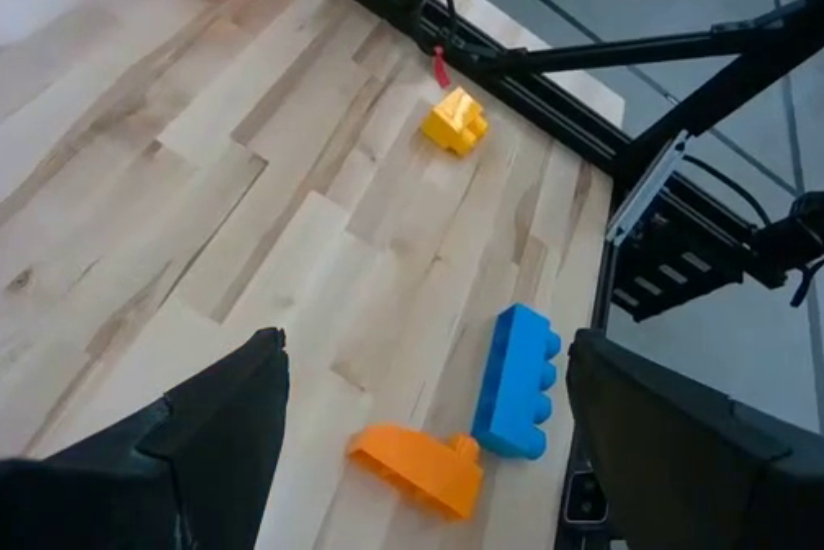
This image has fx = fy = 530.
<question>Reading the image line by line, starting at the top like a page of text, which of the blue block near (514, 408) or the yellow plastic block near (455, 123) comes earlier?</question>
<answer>the yellow plastic block</answer>
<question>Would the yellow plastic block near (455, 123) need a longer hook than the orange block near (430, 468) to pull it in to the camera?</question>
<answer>yes</answer>
